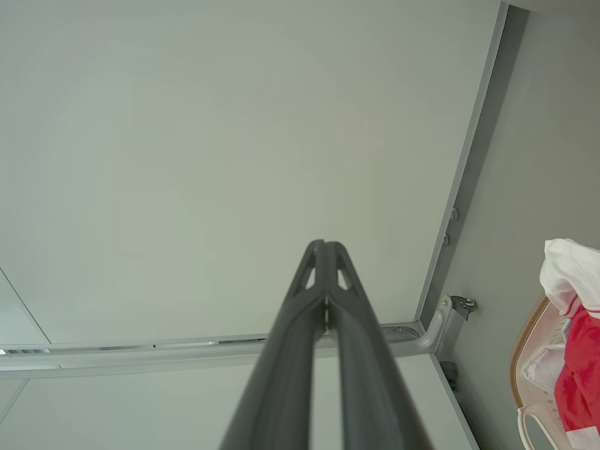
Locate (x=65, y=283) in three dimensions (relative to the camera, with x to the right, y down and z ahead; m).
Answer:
(-0.619, 0.155, 0.828)

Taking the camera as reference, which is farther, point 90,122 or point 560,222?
point 90,122

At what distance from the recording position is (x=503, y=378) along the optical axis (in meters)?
0.683

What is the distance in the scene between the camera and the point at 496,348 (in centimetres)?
70.9

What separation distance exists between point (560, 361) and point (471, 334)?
403 millimetres

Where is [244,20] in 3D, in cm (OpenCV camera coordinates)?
(-10.0, -37.0, 55.4)

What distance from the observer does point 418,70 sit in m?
0.604

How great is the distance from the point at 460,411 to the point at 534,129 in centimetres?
68.0

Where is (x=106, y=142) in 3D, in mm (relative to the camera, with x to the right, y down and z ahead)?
(-398, -169, 643)

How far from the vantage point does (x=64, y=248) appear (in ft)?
2.526

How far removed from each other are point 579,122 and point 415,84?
11.53 inches

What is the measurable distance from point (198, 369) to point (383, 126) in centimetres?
78.4

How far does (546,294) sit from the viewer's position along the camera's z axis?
381 millimetres

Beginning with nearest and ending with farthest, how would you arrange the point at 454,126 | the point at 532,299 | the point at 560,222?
the point at 560,222, the point at 532,299, the point at 454,126

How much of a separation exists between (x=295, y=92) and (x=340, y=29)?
14.0 centimetres

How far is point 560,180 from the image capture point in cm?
52.2

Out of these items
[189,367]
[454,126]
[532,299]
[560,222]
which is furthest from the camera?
[189,367]

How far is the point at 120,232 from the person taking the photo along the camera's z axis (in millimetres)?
757

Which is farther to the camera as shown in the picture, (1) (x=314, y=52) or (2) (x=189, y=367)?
(2) (x=189, y=367)

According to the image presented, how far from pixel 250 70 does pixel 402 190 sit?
1.433 ft

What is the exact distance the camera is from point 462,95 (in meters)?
0.631

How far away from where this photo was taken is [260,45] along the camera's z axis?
0.575 m
